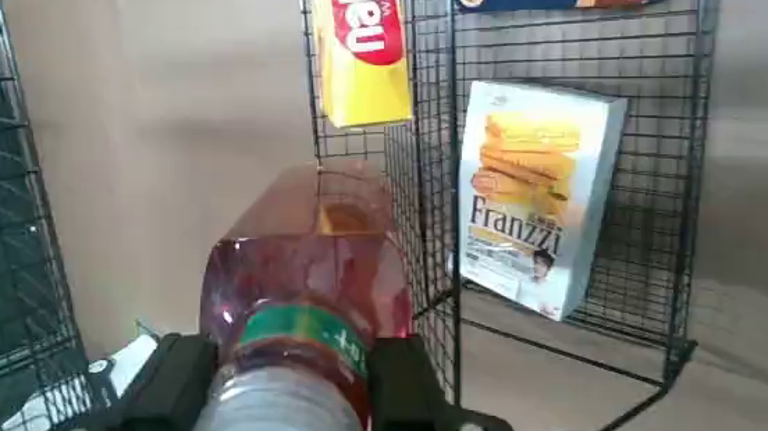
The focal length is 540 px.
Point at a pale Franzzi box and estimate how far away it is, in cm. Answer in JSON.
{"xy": [540, 146], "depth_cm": 36.1}
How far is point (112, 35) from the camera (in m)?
0.90
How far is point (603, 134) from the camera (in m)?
0.33
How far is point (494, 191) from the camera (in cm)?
39.3
